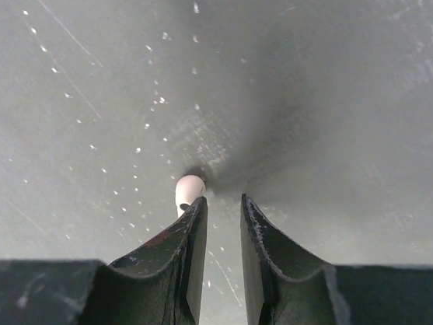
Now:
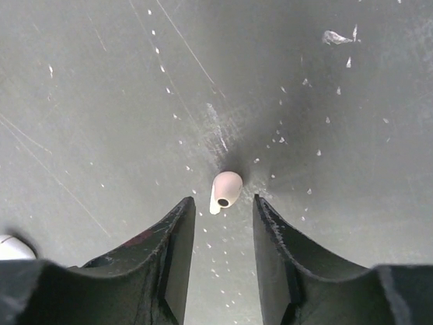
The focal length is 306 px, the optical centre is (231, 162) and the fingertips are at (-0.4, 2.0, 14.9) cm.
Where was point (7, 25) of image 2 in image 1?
out of view
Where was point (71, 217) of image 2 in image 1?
[8, 220]
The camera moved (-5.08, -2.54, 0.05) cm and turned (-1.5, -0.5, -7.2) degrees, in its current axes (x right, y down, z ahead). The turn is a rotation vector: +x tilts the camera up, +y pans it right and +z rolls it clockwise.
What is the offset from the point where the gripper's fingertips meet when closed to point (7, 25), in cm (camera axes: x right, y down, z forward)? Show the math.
In image 1: out of view, so can't triangulate
Estimated depth ≈ 17.8 cm
Right of the camera ≈ -13.2 cm
Down from the camera ≈ -8.1 cm
Offset = (right, down, depth) − fingertips = (-13.2, -8.1, 17.8) − (-0.4, 2.0, 14.9) = (-12.8, -10.1, 2.9) cm
Between the fingers? no
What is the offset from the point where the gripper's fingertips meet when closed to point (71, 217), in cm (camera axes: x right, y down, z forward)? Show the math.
In image 1: (8, 220)
Lens distortion: small
With the camera's turn undone = (8, 220) rotated by (1.5, 0.5, 7.2) degrees = (8, 184)
Parallax in x = 8 − 71 = -63 px
Pixels from centre = 8 − 231 = -223 px
Depth = (focal length × move right − pixels from centre × move ahead) / parallax = (306 × (-5.08) − (-223) × 0.05) / (-63) = (-1554.48 − (-11.15)) / (-63) = -1543.33 / (-63) = 24.5 cm
Right of the camera = (x − centre x) × depth / focal length = (71 − 231) × 24.5 / 306 = -12.8 cm
Down from the camera = (y − centre y) × depth / focal length = (217 − 162) × 24.5 / 306 = 4.4 cm
Offset = (right, down, depth) − fingertips = (-12.8, 4.4, 24.5) − (-0.4, 2.0, 14.9) = (-12.4, 2.4, 9.6) cm
Between the fingers? no
